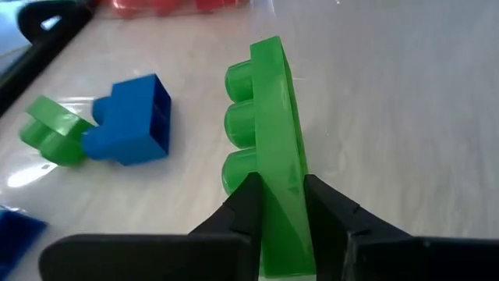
To line the blue block at (x=129, y=140) up horizontally with the green block at (x=52, y=131) in the image, which way should it not slide, left or right?
[1] right [2] left
[1]
Suppose the blue block at (x=129, y=140) stays put and the green block at (x=52, y=131) is blown toward it. Would the green block at (x=52, y=131) drift to the right in the photo?
[1] no [2] yes
[2]
